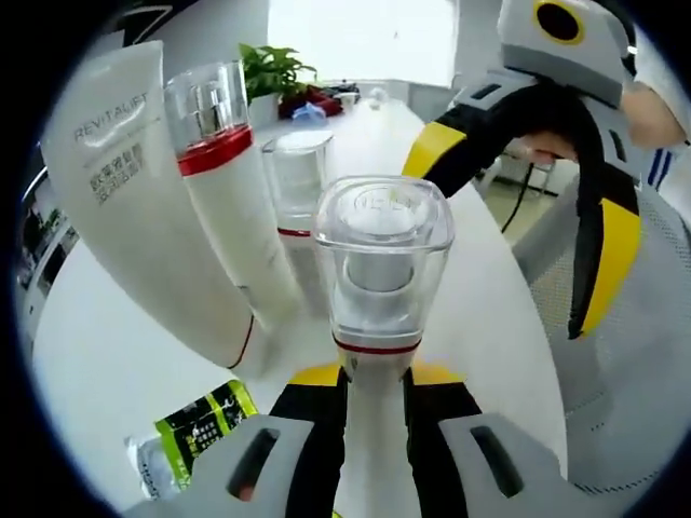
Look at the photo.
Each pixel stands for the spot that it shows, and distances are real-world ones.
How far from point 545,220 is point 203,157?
Approximately 11.2 inches.
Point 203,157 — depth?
Approximately 2.7 inches.
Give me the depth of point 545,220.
Approximately 7.4 inches.
